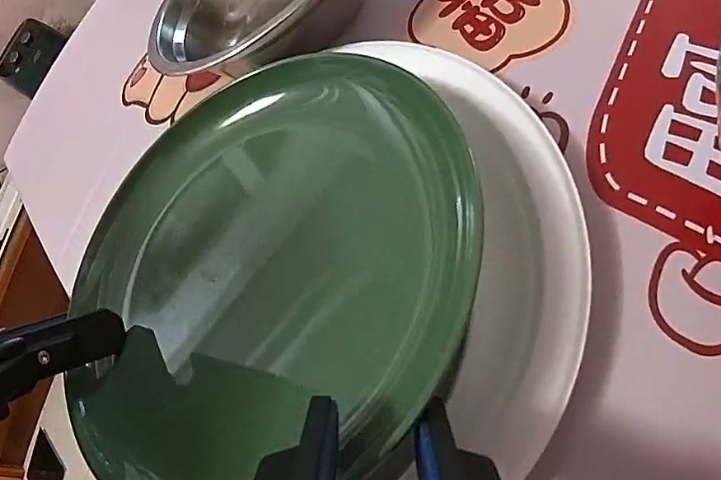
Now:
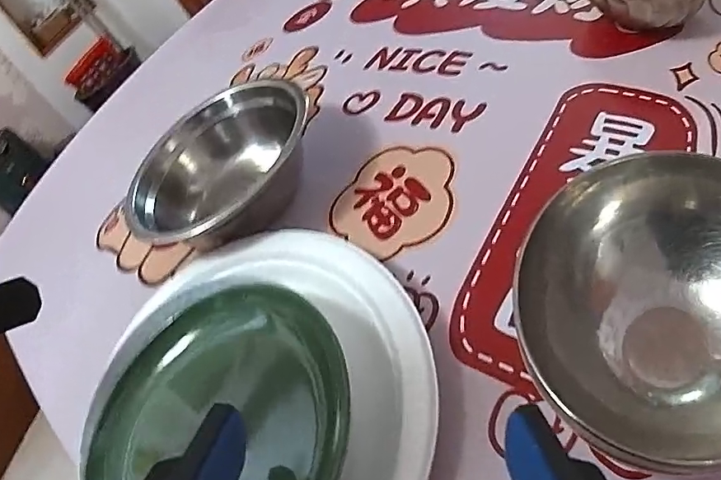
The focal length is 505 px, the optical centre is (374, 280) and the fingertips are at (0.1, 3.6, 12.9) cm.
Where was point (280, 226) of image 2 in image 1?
[346, 40]
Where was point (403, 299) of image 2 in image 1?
[526, 113]
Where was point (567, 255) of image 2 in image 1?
out of view
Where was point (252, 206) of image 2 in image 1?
[309, 16]
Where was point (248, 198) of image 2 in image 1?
[304, 3]
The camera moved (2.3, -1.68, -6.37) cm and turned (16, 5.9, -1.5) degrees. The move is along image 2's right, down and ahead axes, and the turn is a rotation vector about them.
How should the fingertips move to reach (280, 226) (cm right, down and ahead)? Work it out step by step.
Match in image 1: (346, 40)
Lens distortion: too large to triangulate
Estimated depth ~ 33.1 cm
Right of the camera ~ -6.3 cm
Down from the camera ~ -3.7 cm
Offset = (right, down, depth) - fingertips = (-6.3, -3.7, 33.1) - (0.1, 3.6, 12.9) = (-6.4, -7.3, 20.2) cm
Is that point where the fingertips would close? no
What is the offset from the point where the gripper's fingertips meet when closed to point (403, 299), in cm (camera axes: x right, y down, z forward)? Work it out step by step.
Match in image 1: (526, 113)
Lens distortion: too large to triangulate
Estimated depth ~ 24.0 cm
Right of the camera = (x - centre x) * depth / focal length = (403 - 374) * 24.0 / 505 = 1.4 cm
Down from the camera = (y - centre y) * depth / focal length = (299 - 280) * 24.0 / 505 = 0.9 cm
Offset = (right, down, depth) - fingertips = (1.4, 0.9, 24.0) - (0.1, 3.6, 12.9) = (1.3, -2.7, 11.1) cm
Is that point where the fingertips would close? no
